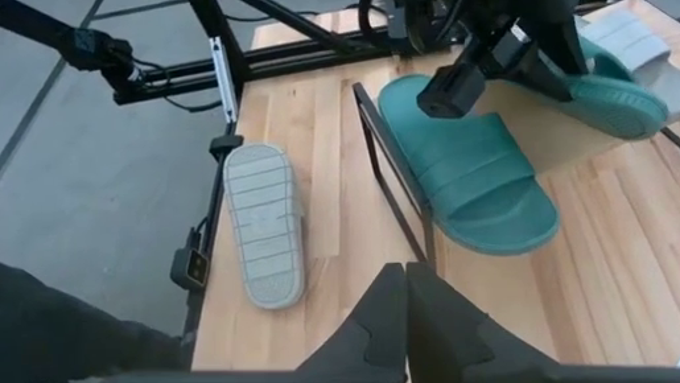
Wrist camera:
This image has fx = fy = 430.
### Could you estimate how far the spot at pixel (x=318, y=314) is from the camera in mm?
554mm

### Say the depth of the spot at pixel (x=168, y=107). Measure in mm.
2336mm

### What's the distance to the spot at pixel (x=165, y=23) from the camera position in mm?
2924mm

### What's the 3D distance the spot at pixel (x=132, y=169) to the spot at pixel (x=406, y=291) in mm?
2266mm

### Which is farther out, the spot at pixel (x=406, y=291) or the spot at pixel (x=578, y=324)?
the spot at pixel (x=578, y=324)

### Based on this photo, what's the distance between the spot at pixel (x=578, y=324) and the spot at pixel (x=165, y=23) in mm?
3104mm

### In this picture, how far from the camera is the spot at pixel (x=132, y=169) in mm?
2115mm

